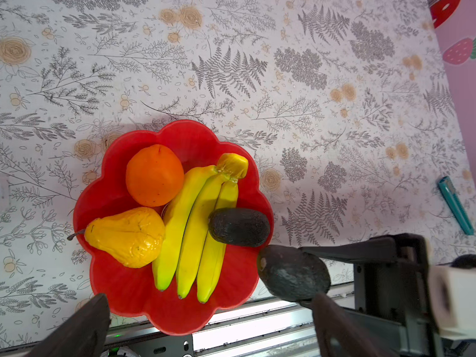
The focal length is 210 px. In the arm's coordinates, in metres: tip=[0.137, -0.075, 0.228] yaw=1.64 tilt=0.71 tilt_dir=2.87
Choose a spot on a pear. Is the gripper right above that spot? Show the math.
Pear: pixel (129, 237)
Spot straight below the gripper: (172, 253)
Error right in the picture ~ -0.051 m
Error up in the picture ~ 0.022 m
Picture right, in the arm's axes = (cos(yaw), sin(yaw)) = (cos(1.64), sin(1.64)) = (-0.069, 0.998)
Picture up, in the arm's axes = (-sin(yaw), cos(yaw)) = (-0.998, -0.069)
Move = error right * picture right + error up * picture up = -0.051 * (-0.069, 0.998) + 0.022 * (-0.998, -0.069) = (-0.018, -0.052) m
Target = tip + move = (0.137, -0.075) + (-0.018, -0.052) = (0.119, -0.127) m
Length of the move = sqrt((-0.018)**2 + (-0.052)**2) = 0.055 m
Lined up (within 0.02 m)? 0.055 >= 0.02, so no
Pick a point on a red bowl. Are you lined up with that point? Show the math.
Red bowl: pixel (119, 283)
Spot straight below the gripper: (172, 253)
Error right in the picture ~ -0.061 m
Error up in the picture ~ -0.028 m
Picture right, in the arm's axes = (cos(yaw), sin(yaw)) = (cos(1.64), sin(1.64)) = (-0.069, 0.998)
Picture up, in the arm's axes = (-sin(yaw), cos(yaw)) = (-0.998, -0.069)
Move = error right * picture right + error up * picture up = -0.061 * (-0.069, 0.998) + (-0.028) * (-0.998, -0.069) = (0.032, -0.059) m
Target = tip + move = (0.137, -0.075) + (0.032, -0.059) = (0.169, -0.134) m
Length of the move = sqrt(0.032**2 + (-0.059)**2) = 0.067 m
Lined up (within 0.02 m)? 0.067 >= 0.02, so no
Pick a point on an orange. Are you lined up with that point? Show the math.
Orange: pixel (154, 175)
Spot straight below the gripper: (172, 253)
Error right in the picture ~ -0.027 m
Error up in the picture ~ 0.089 m
Picture right, in the arm's axes = (cos(yaw), sin(yaw)) = (cos(1.64), sin(1.64)) = (-0.069, 0.998)
Picture up, in the arm's axes = (-sin(yaw), cos(yaw)) = (-0.998, -0.069)
Move = error right * picture right + error up * picture up = -0.027 * (-0.069, 0.998) + 0.089 * (-0.998, -0.069) = (-0.087, -0.033) m
Target = tip + move = (0.137, -0.075) + (-0.087, -0.033) = (0.050, -0.108) m
Length of the move = sqrt((-0.087)**2 + (-0.033)**2) = 0.093 m
Lined up (within 0.02 m)? 0.093 >= 0.02, so no
